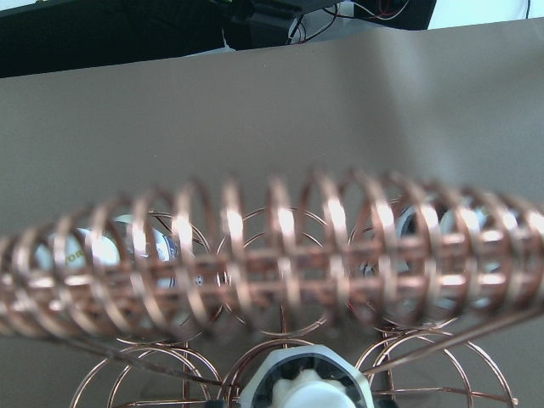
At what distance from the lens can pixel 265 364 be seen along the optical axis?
18.8cm

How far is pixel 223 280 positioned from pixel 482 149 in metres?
0.366

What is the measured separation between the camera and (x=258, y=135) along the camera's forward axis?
42.3 cm

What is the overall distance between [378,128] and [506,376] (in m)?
0.259

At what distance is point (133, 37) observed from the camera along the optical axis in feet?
1.630

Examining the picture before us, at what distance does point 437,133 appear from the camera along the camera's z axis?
0.418 m

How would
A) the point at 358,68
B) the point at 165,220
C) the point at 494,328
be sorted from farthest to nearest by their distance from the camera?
the point at 358,68
the point at 165,220
the point at 494,328

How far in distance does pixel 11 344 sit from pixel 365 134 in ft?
1.293

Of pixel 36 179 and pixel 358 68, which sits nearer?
pixel 36 179

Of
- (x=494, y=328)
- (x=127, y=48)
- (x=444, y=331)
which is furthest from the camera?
(x=127, y=48)

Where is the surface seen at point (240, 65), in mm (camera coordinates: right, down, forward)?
(-37, -163, 455)

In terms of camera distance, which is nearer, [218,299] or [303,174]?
[218,299]

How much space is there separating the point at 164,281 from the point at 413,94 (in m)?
0.379

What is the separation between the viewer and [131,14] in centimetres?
46.9

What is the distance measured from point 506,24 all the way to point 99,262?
52.1cm

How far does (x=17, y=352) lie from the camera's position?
0.351m

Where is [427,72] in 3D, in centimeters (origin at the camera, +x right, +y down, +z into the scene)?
(17.4, -15.1, 44.5)

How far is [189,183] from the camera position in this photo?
40.4 centimetres

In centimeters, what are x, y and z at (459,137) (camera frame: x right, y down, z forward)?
(19.7, -7.3, 41.6)

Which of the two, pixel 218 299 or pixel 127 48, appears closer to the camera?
pixel 218 299

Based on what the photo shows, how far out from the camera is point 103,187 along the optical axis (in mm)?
405

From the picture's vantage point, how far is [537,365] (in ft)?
1.105

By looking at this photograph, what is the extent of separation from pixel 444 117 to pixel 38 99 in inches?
17.71
